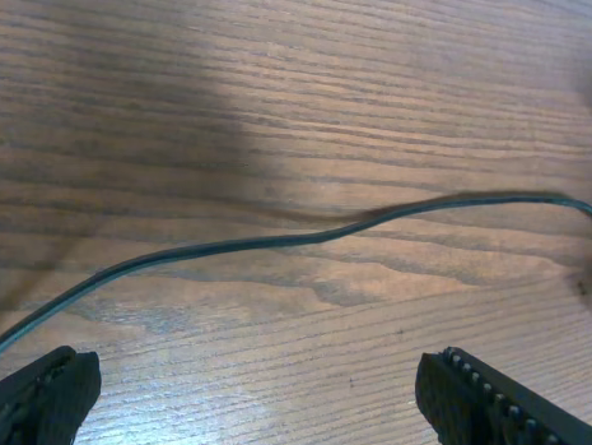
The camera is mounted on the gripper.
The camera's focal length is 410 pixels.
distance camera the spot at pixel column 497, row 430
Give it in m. 0.08 meters
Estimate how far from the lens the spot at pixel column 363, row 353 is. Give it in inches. 8 inches
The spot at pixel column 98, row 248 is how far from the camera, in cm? 16 centimeters
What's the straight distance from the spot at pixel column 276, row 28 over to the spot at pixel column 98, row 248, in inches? 5 inches
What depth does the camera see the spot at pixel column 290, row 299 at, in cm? 19 centimeters
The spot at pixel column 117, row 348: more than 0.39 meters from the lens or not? no
